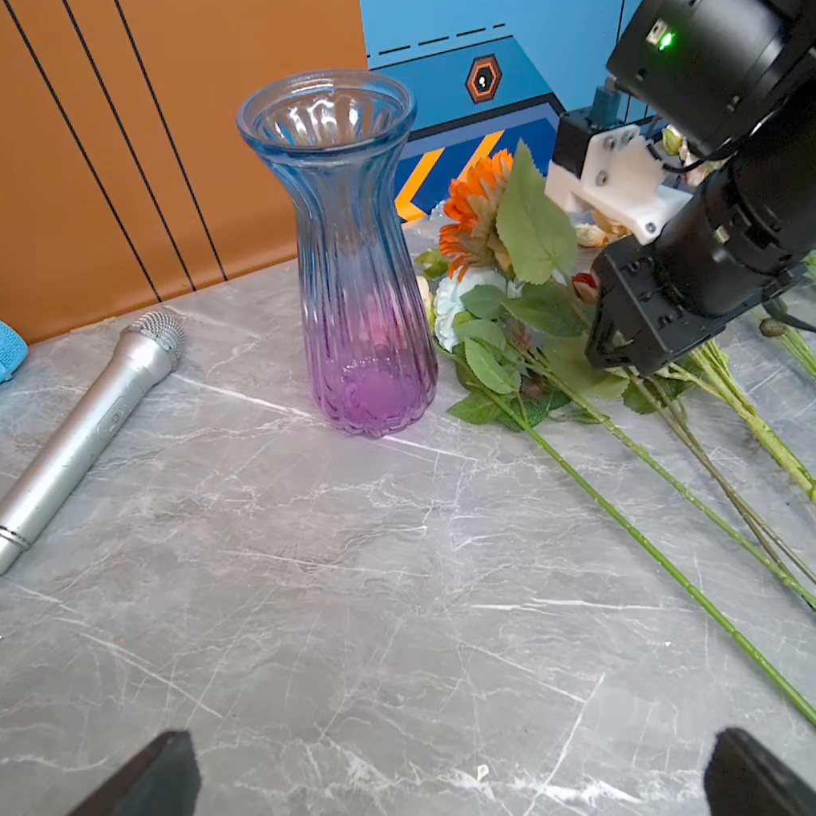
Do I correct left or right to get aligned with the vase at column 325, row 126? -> left
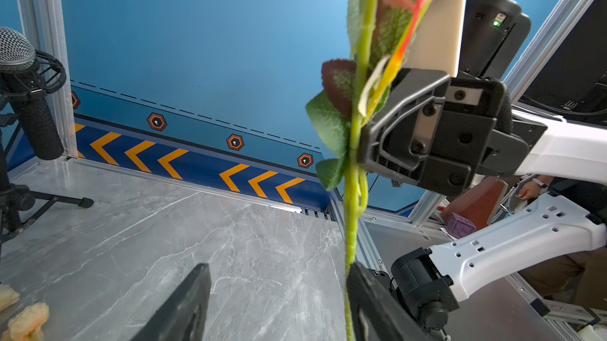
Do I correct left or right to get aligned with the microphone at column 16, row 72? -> left
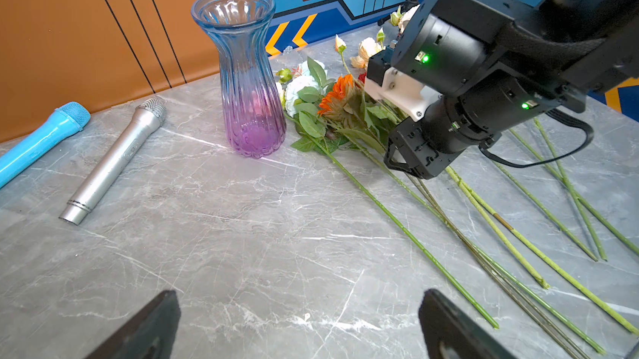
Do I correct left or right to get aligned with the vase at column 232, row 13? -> left
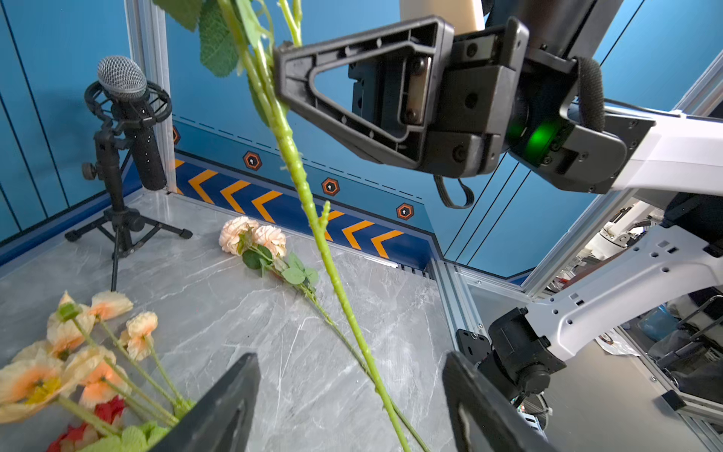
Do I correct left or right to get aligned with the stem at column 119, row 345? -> left
